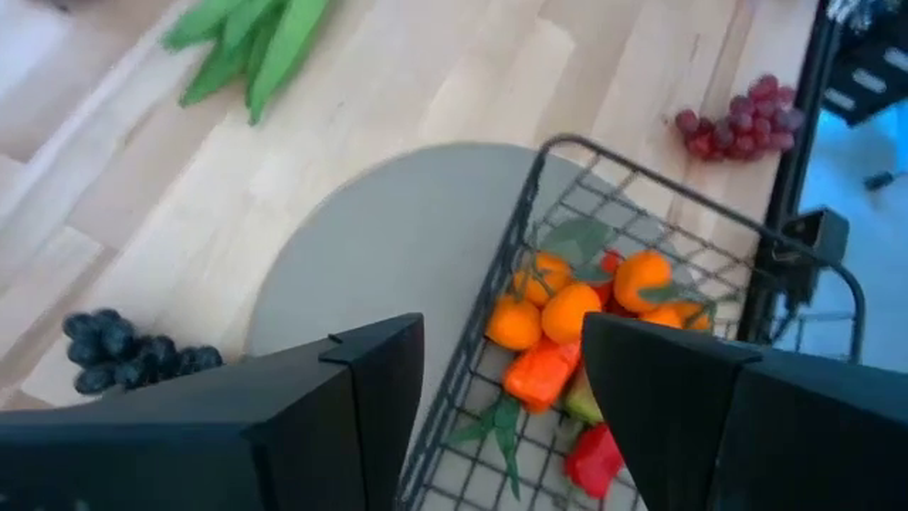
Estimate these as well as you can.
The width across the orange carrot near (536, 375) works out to 3.7 cm.
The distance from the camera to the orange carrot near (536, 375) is 32.2 cm.
